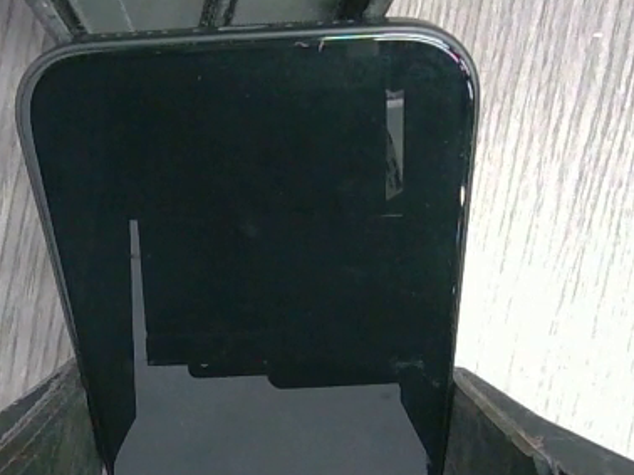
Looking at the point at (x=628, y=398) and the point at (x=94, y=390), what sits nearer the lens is the point at (x=94, y=390).
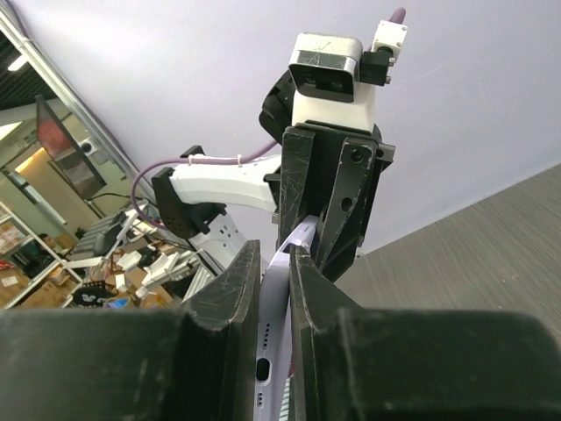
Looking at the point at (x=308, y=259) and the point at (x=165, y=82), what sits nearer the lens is the point at (x=308, y=259).
